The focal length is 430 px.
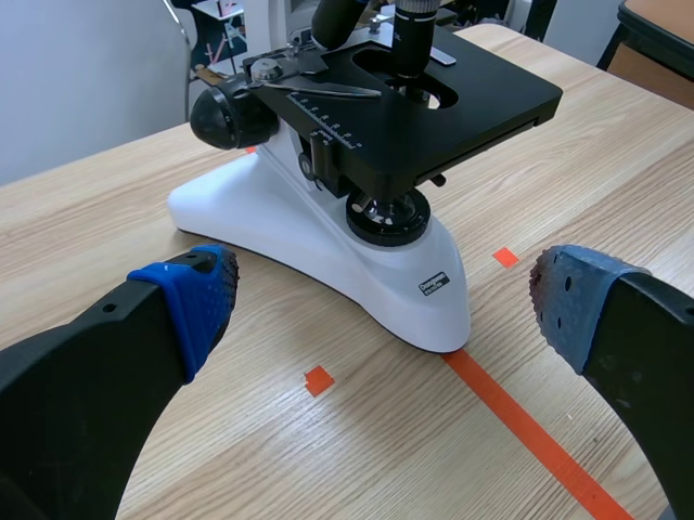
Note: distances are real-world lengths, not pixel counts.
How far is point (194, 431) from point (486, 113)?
0.28m

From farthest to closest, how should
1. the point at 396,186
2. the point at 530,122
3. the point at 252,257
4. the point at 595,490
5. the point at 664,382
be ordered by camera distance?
the point at 252,257
the point at 595,490
the point at 530,122
the point at 396,186
the point at 664,382

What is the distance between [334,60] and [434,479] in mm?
275

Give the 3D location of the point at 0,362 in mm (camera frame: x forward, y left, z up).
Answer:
(63, 52, -14)

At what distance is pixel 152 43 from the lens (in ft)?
4.09

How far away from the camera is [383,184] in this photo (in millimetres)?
202

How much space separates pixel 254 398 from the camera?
0.31 metres

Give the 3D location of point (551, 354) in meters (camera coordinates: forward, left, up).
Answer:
(0.339, -0.160, -0.070)

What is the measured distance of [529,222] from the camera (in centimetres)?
43.4

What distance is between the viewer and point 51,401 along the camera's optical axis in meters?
0.07

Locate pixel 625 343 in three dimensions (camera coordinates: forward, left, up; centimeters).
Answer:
(8.8, -5.7, -1.6)

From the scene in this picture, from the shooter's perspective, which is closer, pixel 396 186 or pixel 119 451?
pixel 119 451

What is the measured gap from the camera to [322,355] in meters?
0.33

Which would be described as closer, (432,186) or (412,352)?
(412,352)

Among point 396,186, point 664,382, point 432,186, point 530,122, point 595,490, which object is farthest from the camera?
point 432,186

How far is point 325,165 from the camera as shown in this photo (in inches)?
8.82

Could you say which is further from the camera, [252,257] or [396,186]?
[252,257]

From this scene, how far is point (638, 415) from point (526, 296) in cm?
30.4

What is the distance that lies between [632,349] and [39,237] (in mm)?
484

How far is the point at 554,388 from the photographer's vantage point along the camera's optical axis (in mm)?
320

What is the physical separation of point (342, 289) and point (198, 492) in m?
0.17

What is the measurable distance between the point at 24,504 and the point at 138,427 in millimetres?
27

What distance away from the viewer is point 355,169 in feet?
0.70
